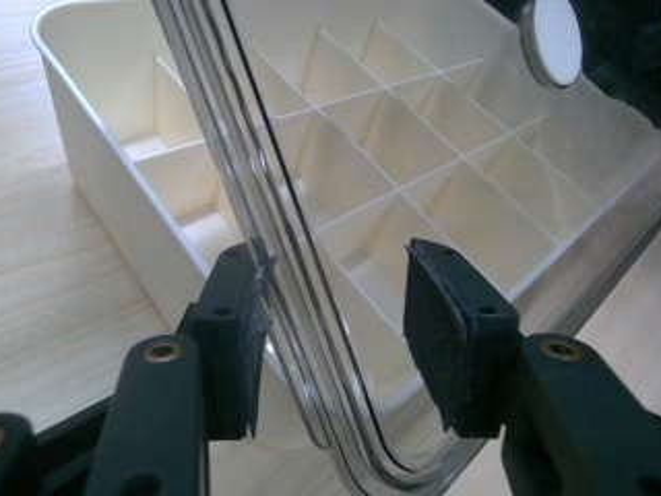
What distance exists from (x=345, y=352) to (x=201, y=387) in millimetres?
36

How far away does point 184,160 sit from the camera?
0.19 m

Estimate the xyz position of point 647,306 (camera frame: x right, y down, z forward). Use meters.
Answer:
(0.209, 0.039, 0.313)

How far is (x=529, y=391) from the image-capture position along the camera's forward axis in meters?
0.07

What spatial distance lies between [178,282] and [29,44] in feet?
0.72

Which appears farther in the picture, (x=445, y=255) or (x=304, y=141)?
(x=304, y=141)

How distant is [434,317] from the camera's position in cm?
8.7

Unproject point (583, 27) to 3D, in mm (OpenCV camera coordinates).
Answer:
(146, -128, 272)

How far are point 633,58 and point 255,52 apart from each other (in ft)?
0.72

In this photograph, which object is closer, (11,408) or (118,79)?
(11,408)

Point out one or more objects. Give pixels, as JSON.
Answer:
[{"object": "tray", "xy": [112, 195]}]

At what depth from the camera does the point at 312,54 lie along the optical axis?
28.8cm

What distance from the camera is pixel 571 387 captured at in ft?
0.21

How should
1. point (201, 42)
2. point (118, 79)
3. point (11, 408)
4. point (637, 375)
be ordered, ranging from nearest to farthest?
point (201, 42), point (11, 408), point (118, 79), point (637, 375)

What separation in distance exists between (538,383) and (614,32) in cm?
28.5

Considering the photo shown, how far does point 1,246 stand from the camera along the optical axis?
0.598ft

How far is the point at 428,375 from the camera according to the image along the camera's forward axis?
0.09 meters

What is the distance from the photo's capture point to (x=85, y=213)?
0.21 meters
